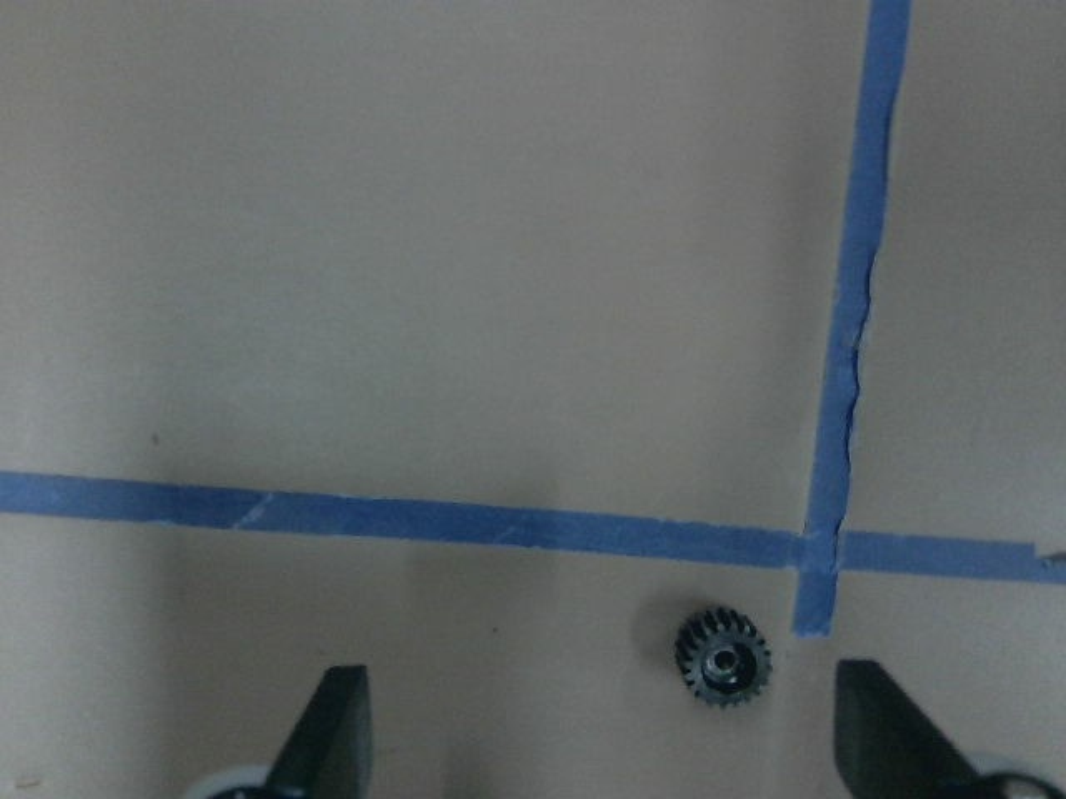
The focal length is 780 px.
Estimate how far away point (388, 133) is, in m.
0.177
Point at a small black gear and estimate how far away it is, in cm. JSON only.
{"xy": [720, 650], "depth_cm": 19.1}
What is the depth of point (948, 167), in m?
0.183
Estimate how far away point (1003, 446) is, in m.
0.193
